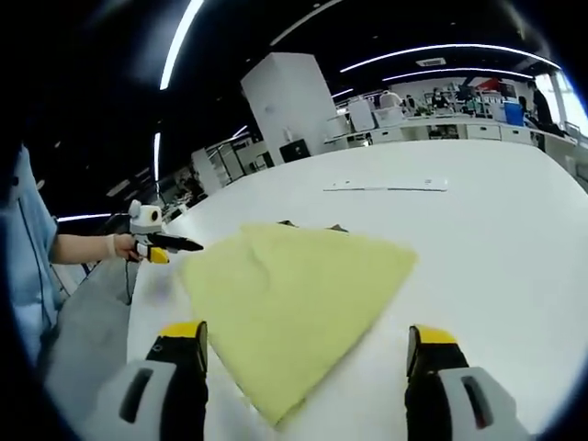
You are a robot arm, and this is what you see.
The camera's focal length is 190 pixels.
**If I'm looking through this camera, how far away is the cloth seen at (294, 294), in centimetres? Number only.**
19.6

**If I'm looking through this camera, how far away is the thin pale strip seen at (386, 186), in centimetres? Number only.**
35.9

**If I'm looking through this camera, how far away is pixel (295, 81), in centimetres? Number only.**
226.3

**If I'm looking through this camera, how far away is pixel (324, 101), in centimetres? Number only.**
263.4

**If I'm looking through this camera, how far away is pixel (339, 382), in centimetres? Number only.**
10.5

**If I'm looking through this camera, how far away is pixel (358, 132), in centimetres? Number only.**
207.5

